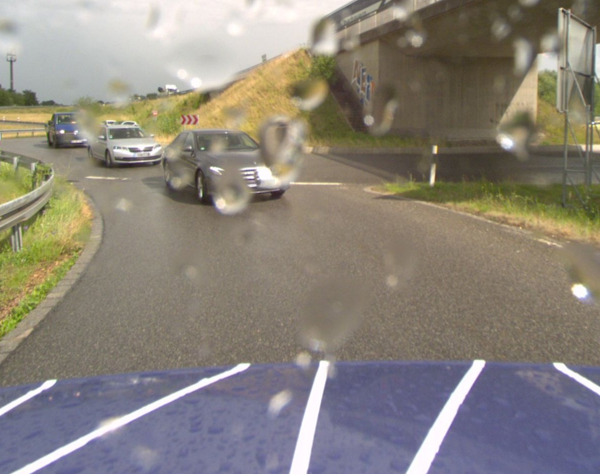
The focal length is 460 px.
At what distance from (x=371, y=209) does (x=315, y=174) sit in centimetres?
556

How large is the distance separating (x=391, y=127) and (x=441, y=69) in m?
4.78

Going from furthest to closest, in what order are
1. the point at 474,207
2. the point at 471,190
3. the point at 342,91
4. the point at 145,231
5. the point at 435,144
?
the point at 342,91, the point at 435,144, the point at 471,190, the point at 474,207, the point at 145,231

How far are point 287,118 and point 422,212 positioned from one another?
18395 millimetres

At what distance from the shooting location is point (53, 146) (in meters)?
26.9

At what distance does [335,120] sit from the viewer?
24820mm

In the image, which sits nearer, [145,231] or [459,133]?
[145,231]

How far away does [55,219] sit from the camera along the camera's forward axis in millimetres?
7949

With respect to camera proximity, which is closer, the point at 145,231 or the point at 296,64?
the point at 145,231

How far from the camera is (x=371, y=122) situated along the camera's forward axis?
25.3 m

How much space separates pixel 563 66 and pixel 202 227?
21.8 ft

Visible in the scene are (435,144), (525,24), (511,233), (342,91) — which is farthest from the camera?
(342,91)

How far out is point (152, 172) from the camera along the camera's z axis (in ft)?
50.2

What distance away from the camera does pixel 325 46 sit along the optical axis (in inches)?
1204

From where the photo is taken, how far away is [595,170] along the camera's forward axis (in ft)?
29.8

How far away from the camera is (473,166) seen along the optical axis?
15772 millimetres

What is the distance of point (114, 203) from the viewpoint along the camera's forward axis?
10.3 meters

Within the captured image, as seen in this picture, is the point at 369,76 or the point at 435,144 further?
the point at 369,76

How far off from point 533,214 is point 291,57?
2783 centimetres

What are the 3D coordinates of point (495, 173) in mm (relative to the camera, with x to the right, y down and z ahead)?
(6356, -2029, 14384)

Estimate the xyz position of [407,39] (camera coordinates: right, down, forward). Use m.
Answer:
(5.63, -10.12, 21.95)

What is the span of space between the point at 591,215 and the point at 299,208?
5310 mm

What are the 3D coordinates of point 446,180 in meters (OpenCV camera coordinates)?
(4.32, -1.62, 13.11)
